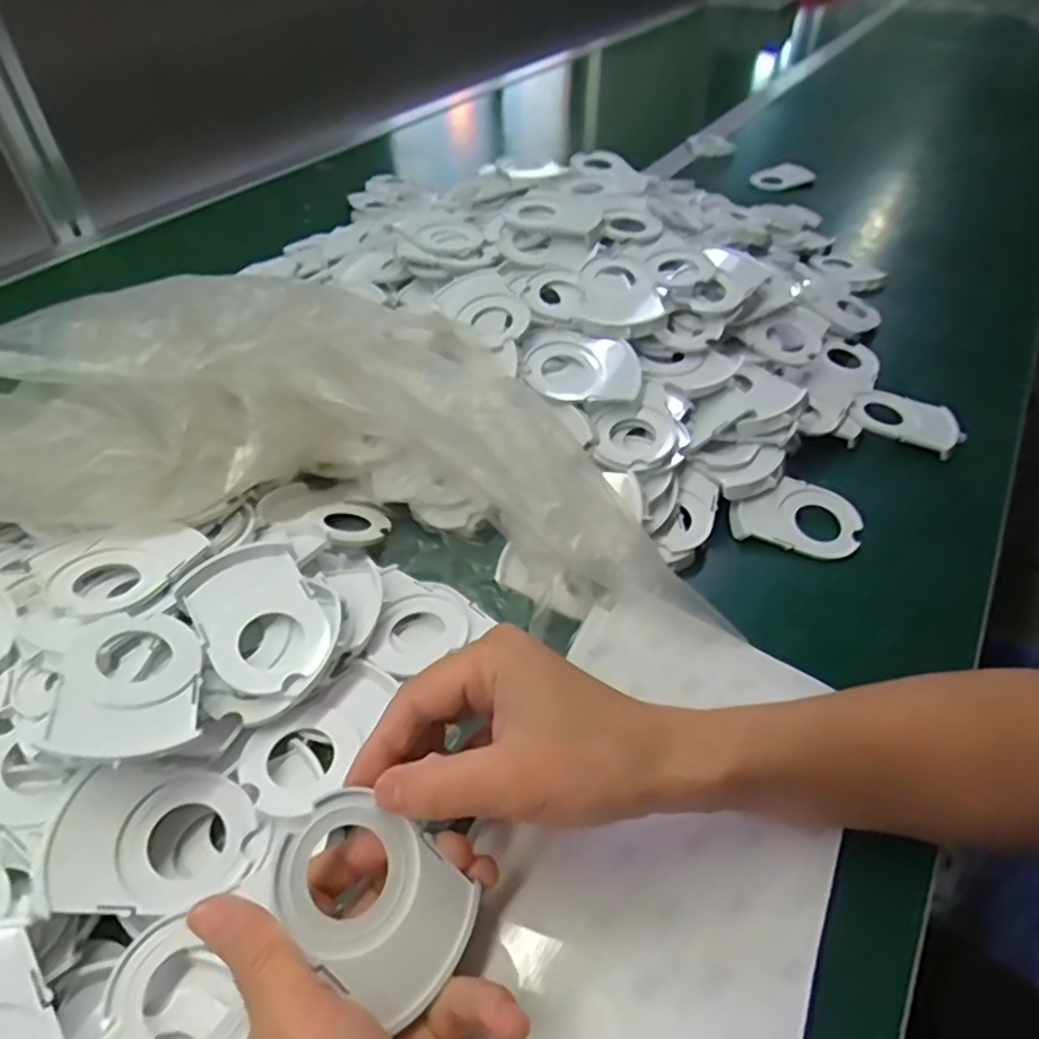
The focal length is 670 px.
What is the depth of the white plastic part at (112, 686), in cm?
29.3
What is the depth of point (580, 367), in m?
0.439
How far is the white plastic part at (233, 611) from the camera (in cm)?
33.0
